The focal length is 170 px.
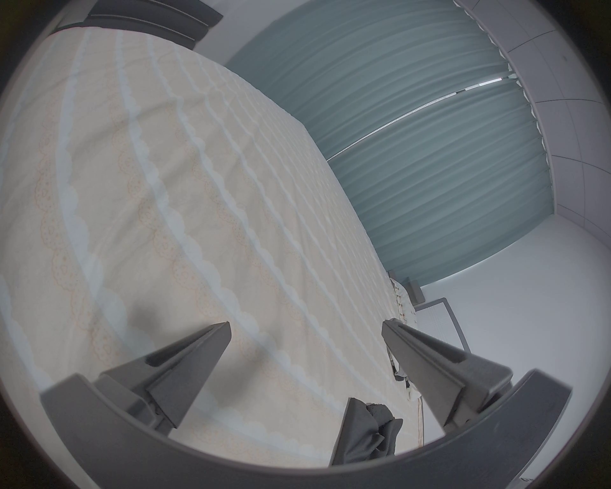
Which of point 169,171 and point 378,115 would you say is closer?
point 169,171

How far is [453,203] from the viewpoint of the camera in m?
1.201

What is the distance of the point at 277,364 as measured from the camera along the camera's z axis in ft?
0.470

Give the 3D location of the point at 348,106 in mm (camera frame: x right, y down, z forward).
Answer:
(375, -1185, 1133)

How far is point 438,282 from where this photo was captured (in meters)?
1.539

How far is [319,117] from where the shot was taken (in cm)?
124.4

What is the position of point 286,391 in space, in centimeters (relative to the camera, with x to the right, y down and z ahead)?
(-1.9, 14.9, 13.3)

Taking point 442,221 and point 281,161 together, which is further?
point 442,221

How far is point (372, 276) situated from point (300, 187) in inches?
21.17

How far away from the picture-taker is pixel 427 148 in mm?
1092

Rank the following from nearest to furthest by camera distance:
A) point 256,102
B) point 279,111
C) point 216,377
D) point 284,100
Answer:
point 216,377
point 256,102
point 279,111
point 284,100

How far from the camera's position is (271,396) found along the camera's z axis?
0.389 feet

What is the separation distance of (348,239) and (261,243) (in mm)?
449

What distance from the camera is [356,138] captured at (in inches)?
48.98

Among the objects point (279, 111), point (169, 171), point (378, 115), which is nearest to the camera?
point (169, 171)

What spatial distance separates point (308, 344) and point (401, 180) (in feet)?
5.109

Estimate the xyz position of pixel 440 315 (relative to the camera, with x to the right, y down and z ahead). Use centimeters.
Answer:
(125.7, 65.4, 119.6)

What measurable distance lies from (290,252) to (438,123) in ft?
5.623

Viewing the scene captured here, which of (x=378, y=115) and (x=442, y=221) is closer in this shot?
(x=378, y=115)

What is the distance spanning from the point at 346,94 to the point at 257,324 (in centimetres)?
170.2

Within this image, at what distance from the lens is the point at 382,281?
93.5cm

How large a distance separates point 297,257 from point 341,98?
157.1 cm

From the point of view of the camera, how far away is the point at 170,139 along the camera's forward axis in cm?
13.3
